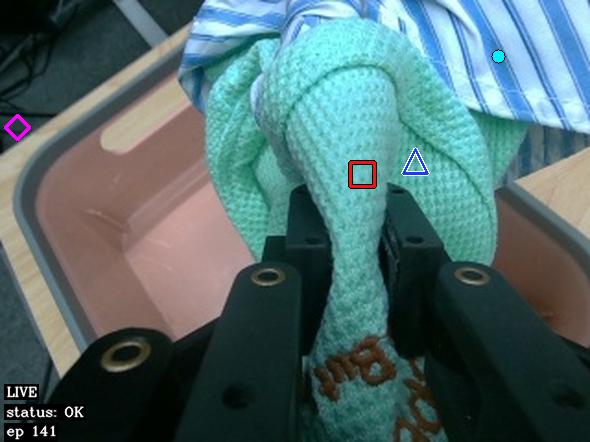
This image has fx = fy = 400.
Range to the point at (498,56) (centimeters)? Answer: 11.1
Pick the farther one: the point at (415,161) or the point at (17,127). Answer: point at (17,127)
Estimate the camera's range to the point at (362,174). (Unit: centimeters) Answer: 8.3
